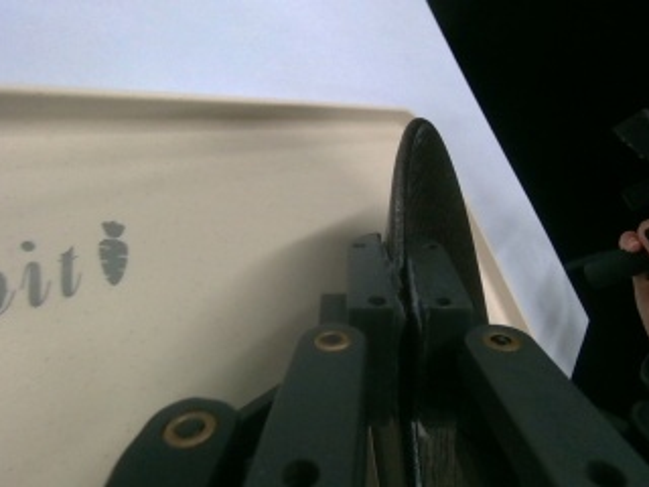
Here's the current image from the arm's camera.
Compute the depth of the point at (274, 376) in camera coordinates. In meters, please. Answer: 0.159 meters
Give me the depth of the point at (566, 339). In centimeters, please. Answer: 42.3 centimeters
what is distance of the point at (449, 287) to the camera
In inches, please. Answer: 3.4 inches
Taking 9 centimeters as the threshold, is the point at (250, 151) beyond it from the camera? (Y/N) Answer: Y
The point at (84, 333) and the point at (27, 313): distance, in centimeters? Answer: 1.4 centimeters
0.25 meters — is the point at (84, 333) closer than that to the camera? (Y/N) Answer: Y
